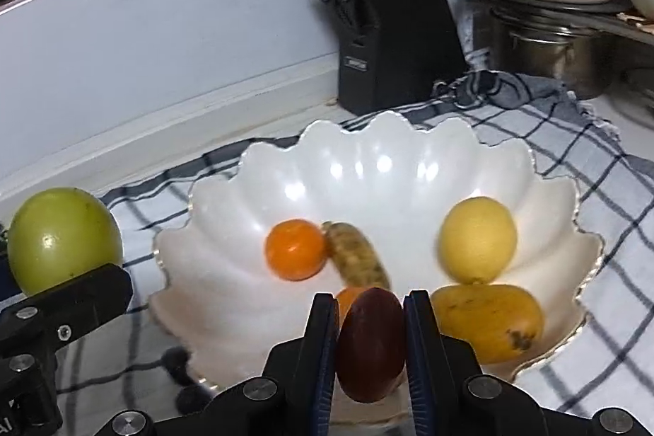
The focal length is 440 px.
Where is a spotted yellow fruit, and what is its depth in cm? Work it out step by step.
Location: (358, 254)
Opposite edges: (335, 267), (373, 247)
Size in pixels = sqrt((373 - 335)^2 + (267 - 247)^2) = 43 px
Actual size ≈ 3.0 cm
Distance from the camera = focal length * actual size / size in pixels = 440 * 3.0 / 43 = 30.7 cm
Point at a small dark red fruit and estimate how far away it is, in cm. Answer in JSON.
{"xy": [372, 345], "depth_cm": 10.8}
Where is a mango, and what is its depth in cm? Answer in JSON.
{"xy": [487, 321], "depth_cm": 22.2}
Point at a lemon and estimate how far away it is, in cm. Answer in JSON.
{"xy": [478, 240], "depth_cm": 27.0}
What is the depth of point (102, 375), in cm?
25.2
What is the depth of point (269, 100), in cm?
54.8
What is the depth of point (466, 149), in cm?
35.9
